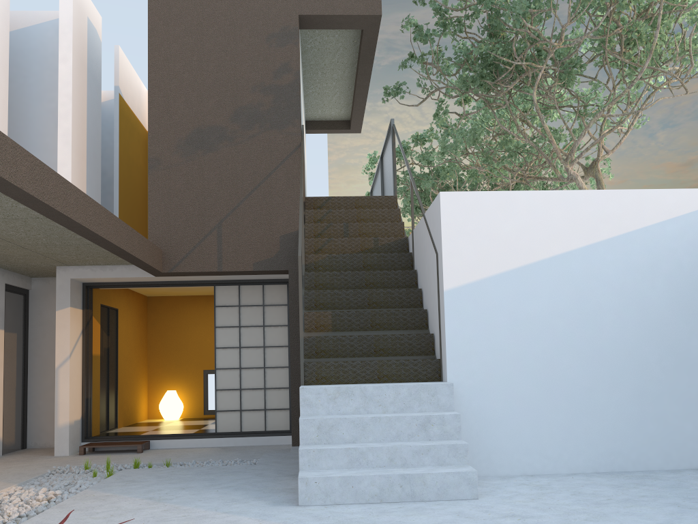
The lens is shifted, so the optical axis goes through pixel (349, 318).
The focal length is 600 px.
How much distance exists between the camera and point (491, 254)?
4789 millimetres

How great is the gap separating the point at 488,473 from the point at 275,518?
1888 millimetres

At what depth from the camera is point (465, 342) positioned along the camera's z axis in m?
4.72

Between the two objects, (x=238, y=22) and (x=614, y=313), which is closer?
(x=614, y=313)

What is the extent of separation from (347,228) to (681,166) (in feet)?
46.1

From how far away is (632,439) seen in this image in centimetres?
473

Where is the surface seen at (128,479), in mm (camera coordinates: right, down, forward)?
(-1810, 1315, 4939)

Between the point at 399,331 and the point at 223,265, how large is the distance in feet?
8.10

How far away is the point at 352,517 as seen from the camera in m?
3.50

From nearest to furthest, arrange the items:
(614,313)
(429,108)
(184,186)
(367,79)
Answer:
(614,313)
(184,186)
(367,79)
(429,108)

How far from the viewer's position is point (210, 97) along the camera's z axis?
6.96 meters

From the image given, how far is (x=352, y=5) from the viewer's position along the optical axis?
281 inches

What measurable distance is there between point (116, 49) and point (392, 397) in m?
7.47

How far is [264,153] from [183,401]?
193 inches

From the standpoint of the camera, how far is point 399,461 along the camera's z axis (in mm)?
4080

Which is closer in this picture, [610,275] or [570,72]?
[610,275]

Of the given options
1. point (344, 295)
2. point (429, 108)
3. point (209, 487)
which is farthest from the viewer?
point (429, 108)

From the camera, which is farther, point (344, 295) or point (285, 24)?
point (285, 24)

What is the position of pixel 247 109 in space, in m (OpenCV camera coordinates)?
(-1.17, -2.42, 6.97)

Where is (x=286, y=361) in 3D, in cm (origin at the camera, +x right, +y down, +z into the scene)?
(-78, 54, 754)

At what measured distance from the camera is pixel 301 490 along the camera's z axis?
3831 millimetres

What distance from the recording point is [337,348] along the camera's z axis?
5091mm

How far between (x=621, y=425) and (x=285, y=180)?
4.35 metres
